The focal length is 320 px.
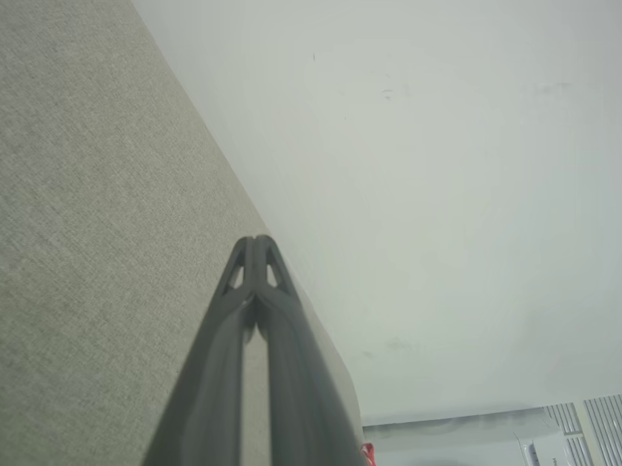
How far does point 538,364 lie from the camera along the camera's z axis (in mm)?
1044

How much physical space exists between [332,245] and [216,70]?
17.36 inches

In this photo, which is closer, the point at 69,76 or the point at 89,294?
the point at 89,294

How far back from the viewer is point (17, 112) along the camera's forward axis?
14.9 centimetres

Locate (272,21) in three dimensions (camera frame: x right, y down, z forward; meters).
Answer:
(-0.060, -0.337, 0.486)

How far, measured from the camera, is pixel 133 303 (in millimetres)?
192

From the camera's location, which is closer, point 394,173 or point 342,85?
point 342,85

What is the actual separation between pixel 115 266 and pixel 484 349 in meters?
1.07

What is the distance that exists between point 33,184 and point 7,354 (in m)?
0.09

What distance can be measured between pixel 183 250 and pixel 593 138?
0.75 meters

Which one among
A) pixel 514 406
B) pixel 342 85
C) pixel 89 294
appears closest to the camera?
pixel 89 294

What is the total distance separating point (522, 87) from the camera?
22.14 inches

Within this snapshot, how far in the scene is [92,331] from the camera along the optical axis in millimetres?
162

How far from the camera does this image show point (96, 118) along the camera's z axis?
8.06 inches

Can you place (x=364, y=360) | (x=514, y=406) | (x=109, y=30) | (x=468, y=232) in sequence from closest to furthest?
(x=109, y=30)
(x=468, y=232)
(x=364, y=360)
(x=514, y=406)

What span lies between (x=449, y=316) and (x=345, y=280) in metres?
0.31

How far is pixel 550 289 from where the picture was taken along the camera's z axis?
849 mm

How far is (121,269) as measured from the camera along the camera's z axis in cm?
18.9

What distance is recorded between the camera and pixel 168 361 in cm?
20.7

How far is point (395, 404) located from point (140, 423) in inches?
47.08

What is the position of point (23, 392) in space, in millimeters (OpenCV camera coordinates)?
(-128, 72, 125)

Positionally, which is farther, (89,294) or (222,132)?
(222,132)

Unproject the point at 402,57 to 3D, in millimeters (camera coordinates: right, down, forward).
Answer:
(147, -287, 525)
